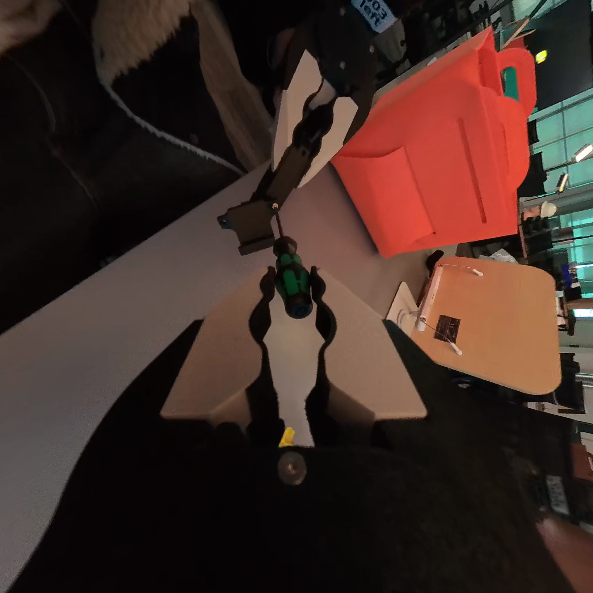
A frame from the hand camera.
From the camera's viewpoint, the closer of pixel (568, 442) and the red bag near (433, 154) is the red bag near (433, 154).
In this image, the depth of pixel (218, 52) is roughly 1.195 metres.
The distance between the lens and pixel (243, 324) is 0.092 metres.
Of the two, pixel (225, 112) and pixel (438, 208), the farther is pixel (225, 112).
Pixel (339, 274) has a depth from the camera of 0.536 metres.
The range from the camera to pixel (331, 2) is 0.215 metres.
The 3D distance between pixel (225, 112) and the red bag near (433, 154) comes to 1.159 metres.
